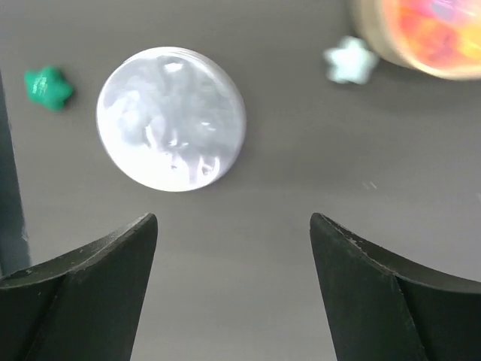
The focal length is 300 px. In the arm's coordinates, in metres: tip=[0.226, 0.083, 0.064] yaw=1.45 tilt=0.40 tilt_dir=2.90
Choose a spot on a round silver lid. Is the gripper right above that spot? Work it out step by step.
Round silver lid: at (170, 113)
Spot straight below the gripper: (230, 175)
Gap right in the picture ≈ -0.034 m
Gap up in the picture ≈ 0.044 m
Picture right, in the arm's axes = (cos(yaw), sin(yaw)) = (cos(1.45), sin(1.45)) = (0.121, 0.993)
Picture up, in the arm's axes = (-sin(yaw), cos(yaw)) = (-0.993, 0.121)
Move = gap right × picture right + gap up × picture up = -0.034 × (0.121, 0.993) + 0.044 × (-0.993, 0.121) = (-0.048, -0.028) m
Target = tip + move = (0.226, 0.083) + (-0.048, -0.028) = (0.178, 0.055) m
Length of the move = √((-0.048)² + (-0.028)²) = 0.056 m
Lined up (within 0.02 m)? 0.056 ≥ 0.02, so no
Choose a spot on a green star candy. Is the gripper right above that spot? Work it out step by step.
Green star candy: at (47, 88)
Spot straight below the gripper: (230, 175)
Gap right in the picture ≈ -0.099 m
Gap up in the picture ≈ 0.059 m
Picture right, in the arm's axes = (cos(yaw), sin(yaw)) = (cos(1.45), sin(1.45)) = (0.121, 0.993)
Picture up, in the arm's axes = (-sin(yaw), cos(yaw)) = (-0.993, 0.121)
Move = gap right × picture right + gap up × picture up = -0.099 × (0.121, 0.993) + 0.059 × (-0.993, 0.121) = (-0.071, -0.091) m
Target = tip + move = (0.226, 0.083) + (-0.071, -0.091) = (0.155, -0.008) m
Length of the move = √((-0.071)² + (-0.091)²) = 0.115 m
Lined up (within 0.02 m)? 0.115 ≥ 0.02, so no
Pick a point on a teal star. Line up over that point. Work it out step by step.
Teal star: at (353, 63)
Spot straight below the gripper: (230, 175)
Gap right in the picture ≈ 0.067 m
Gap up in the picture ≈ 0.072 m
Picture right, in the arm's axes = (cos(yaw), sin(yaw)) = (cos(1.45), sin(1.45)) = (0.121, 0.993)
Picture up, in the arm's axes = (-sin(yaw), cos(yaw)) = (-0.993, 0.121)
Move = gap right × picture right + gap up × picture up = 0.067 × (0.121, 0.993) + 0.072 × (-0.993, 0.121) = (-0.063, 0.075) m
Target = tip + move = (0.226, 0.083) + (-0.063, 0.075) = (0.163, 0.158) m
Length of the move = √((-0.063)² + 0.075²) = 0.098 m
Already lined up (within 0.02 m)? 0.098 ≥ 0.02, so no
